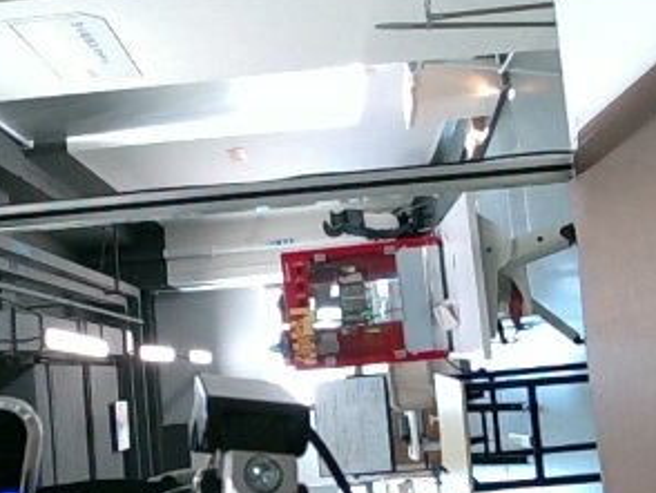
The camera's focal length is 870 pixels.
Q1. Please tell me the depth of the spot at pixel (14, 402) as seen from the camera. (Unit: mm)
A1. ~405 mm.

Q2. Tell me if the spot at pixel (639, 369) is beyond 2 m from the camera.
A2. No.

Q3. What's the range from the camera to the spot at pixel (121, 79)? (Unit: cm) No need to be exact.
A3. ~355 cm.

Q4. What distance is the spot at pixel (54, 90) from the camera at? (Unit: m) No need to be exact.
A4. ~3.61 m.

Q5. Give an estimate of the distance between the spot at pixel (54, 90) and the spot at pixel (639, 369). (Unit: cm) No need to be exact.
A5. ~301 cm.

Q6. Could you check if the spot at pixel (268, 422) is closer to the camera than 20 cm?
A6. No.

